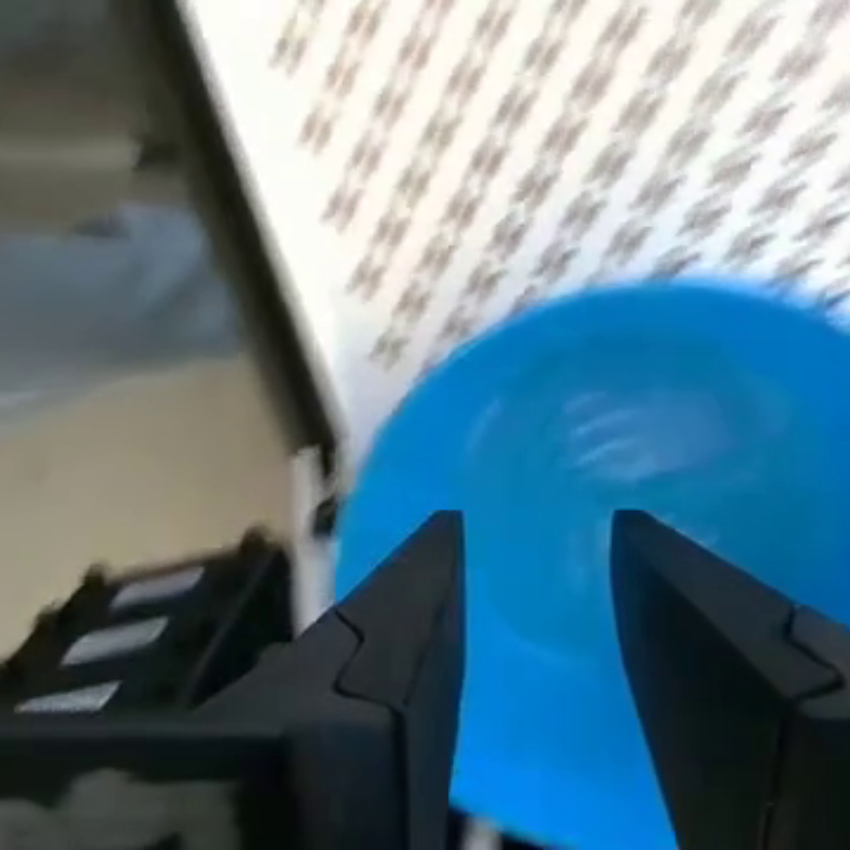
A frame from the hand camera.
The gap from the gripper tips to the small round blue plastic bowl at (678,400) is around 7 cm.
